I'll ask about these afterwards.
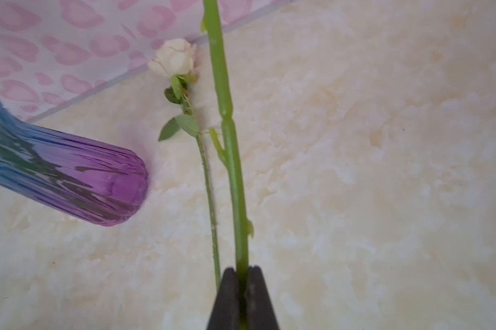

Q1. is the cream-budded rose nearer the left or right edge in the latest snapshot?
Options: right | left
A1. left

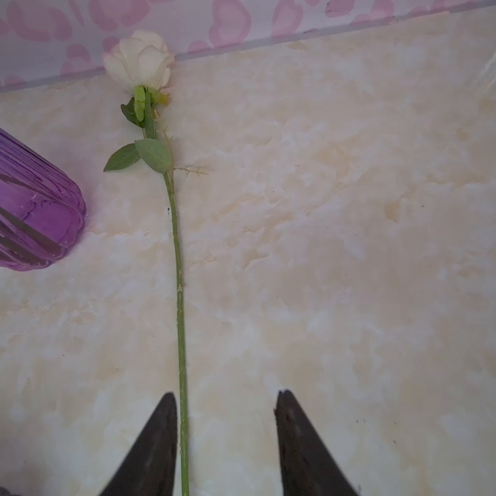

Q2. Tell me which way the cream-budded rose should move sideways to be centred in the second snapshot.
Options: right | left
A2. right

